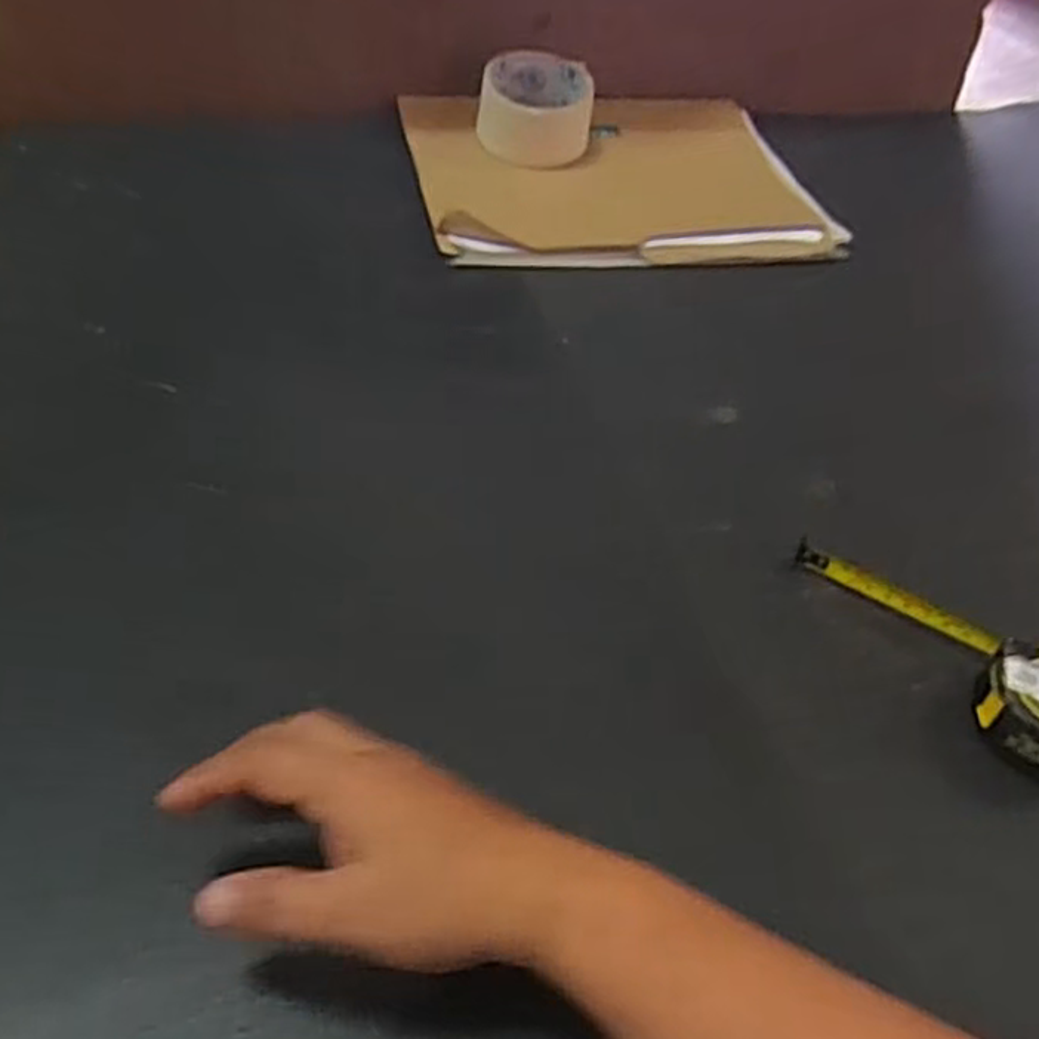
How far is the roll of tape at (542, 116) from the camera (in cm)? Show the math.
Opposite edges: (477, 110), (593, 110)
Physical size ≈ 9.2 cm
Size in the image = 593 - 477 = 116 px
Focal length ≈ 990 px
Distance = focal length × physical size / size in the image = 990 × 9.2 / 116 = 78.5 cm
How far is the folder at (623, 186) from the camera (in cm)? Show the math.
Opposite edges: (429, 226), (847, 229)
Physical size ≈ 32.6 cm
Size in the image = √((847 - 429)² + (229 - 226)²) = 418 px
Distance = focal length × physical size / size in the image = 990 × 32.6 / 418 = 77.2 cm
